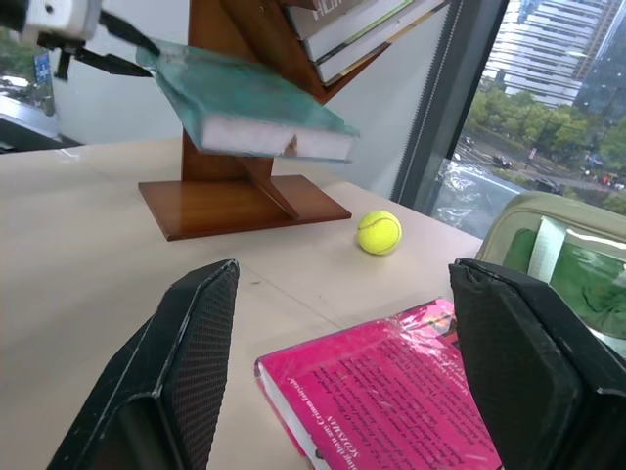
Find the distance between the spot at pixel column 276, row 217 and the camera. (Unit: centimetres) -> 55.0
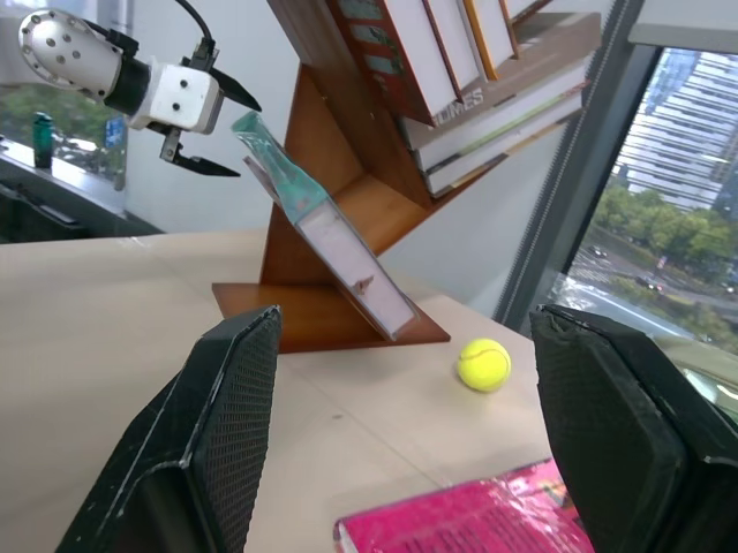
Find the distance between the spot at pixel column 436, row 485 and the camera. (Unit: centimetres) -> 36.9
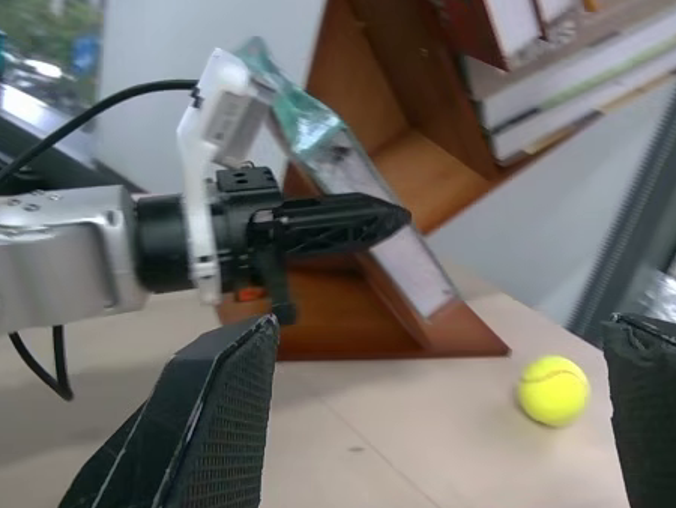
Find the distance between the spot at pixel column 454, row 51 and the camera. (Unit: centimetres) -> 43.3
